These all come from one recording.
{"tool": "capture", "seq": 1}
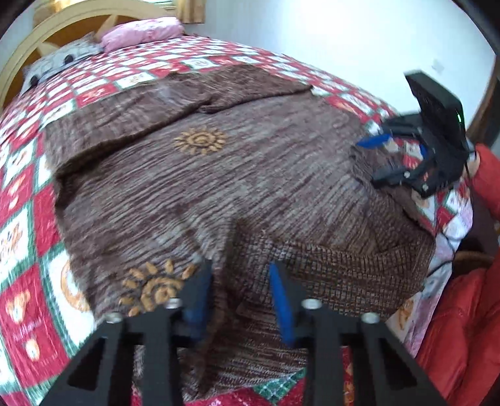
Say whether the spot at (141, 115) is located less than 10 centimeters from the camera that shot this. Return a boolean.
false

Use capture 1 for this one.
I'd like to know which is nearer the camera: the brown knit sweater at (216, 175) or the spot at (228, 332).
the spot at (228, 332)

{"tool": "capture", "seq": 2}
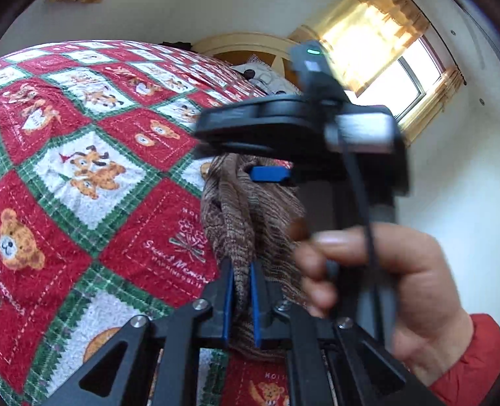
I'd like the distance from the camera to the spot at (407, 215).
~169.5 centimeters

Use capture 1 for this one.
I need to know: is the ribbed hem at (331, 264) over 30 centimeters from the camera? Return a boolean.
false

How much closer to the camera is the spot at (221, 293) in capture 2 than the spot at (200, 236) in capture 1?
5.3 centimeters

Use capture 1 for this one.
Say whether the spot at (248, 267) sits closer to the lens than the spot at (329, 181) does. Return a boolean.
true

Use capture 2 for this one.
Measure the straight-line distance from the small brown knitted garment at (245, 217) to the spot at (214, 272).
~4.6 centimeters

